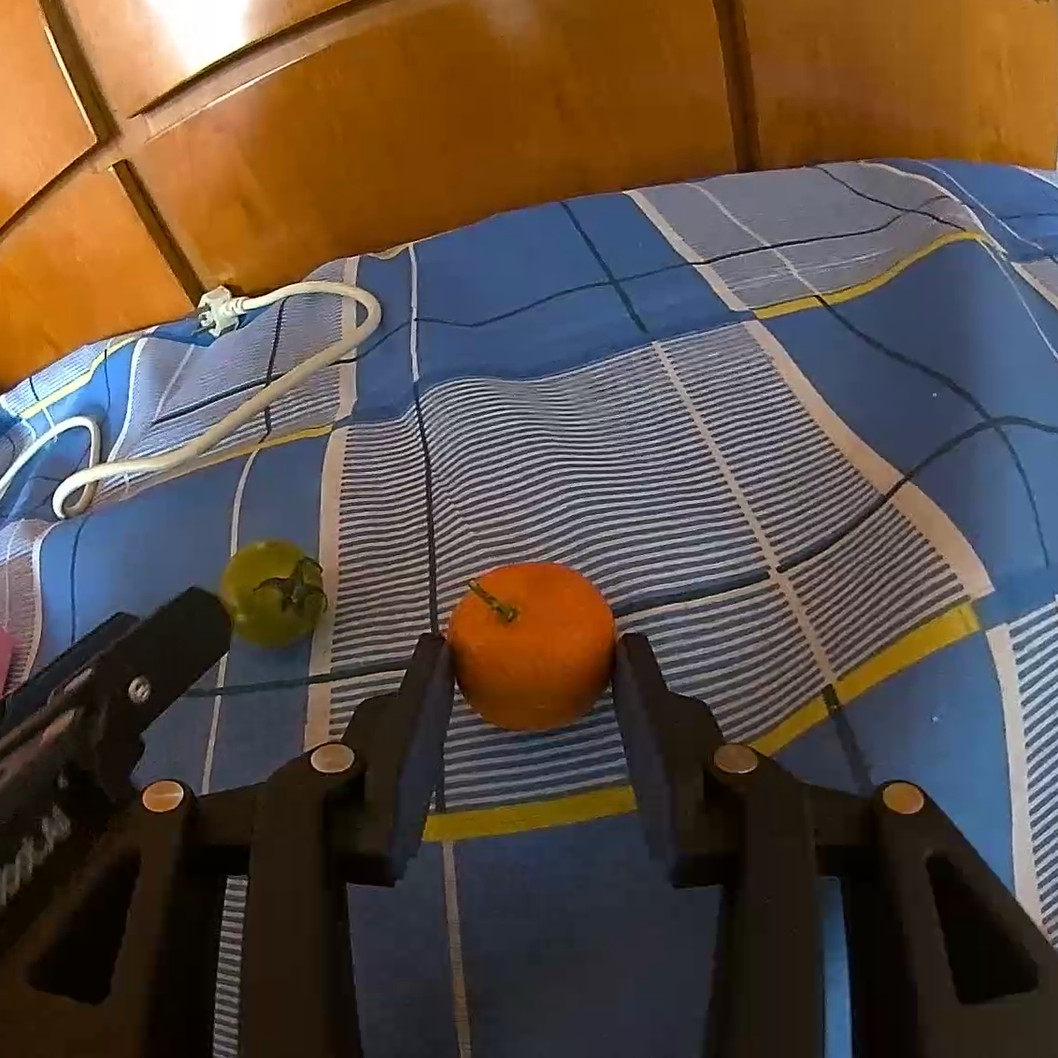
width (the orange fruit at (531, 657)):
3.4 centimetres.
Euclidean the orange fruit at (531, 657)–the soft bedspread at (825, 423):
12.5 centimetres.
